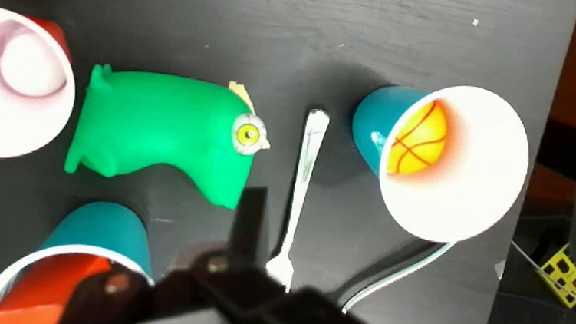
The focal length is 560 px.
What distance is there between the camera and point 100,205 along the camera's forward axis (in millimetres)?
414

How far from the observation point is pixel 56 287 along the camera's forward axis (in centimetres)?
31.4

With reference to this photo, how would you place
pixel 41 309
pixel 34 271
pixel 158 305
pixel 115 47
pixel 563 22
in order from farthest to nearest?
1. pixel 563 22
2. pixel 115 47
3. pixel 34 271
4. pixel 41 309
5. pixel 158 305

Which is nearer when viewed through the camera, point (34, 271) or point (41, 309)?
point (41, 309)

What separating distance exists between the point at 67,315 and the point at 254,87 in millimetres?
333

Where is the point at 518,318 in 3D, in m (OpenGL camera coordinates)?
(0.628, -0.424, -1.516)

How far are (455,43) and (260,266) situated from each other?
36.6 centimetres

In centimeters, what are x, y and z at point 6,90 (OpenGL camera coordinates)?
(-17.6, 4.5, -35.9)

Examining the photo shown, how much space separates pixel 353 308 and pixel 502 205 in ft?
0.63

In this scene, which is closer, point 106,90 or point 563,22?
point 106,90

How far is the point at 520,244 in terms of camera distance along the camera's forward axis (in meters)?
1.50

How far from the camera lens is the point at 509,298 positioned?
4.915 feet

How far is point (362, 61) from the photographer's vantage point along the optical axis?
433 mm

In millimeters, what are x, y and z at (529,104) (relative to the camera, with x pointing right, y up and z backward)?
(206, 49, -471)

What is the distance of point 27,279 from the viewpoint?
326 mm

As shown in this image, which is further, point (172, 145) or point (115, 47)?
point (115, 47)

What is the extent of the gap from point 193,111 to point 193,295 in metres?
0.26

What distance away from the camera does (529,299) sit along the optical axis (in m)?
1.51

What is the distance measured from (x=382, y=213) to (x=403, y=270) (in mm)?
54

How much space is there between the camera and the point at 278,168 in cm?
44.5

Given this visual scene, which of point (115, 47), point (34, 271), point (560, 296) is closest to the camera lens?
point (34, 271)

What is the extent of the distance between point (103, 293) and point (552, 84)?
45.6 cm

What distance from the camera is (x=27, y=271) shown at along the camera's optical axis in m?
0.33
